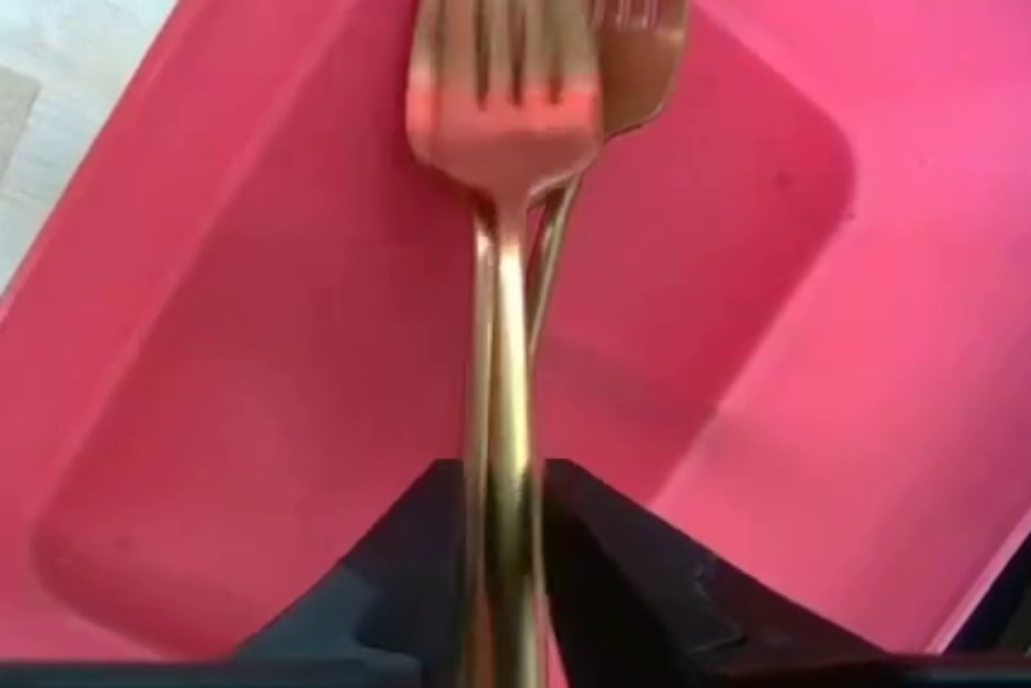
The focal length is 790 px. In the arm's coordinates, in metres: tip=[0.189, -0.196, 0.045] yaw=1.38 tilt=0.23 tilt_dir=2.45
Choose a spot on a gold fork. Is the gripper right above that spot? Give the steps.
Gold fork: at (498, 298)
Where the gripper would land: (515, 492)
Gap right in the image ≈ 0.000 m
Gap up in the image ≈ 0.027 m
Image right, in the arm's axes = (cos(yaw), sin(yaw)) = (cos(1.38), sin(1.38)) = (0.190, 0.982)
Image up, in the arm's axes = (-sin(yaw), cos(yaw)) = (-0.982, 0.190)
Move = gap right * image right + gap up * image up = 0.000 * (0.190, 0.982) + 0.027 * (-0.982, 0.190) = (-0.027, 0.005) m
Goal = tip + move = (0.189, -0.196) + (-0.027, 0.005) = (0.162, -0.191) m
Length of the move = sqrt((-0.027)^2 + 0.005^2) = 0.027 m
Lined up (within 0.02 m)? 0.027 >= 0.02, so no
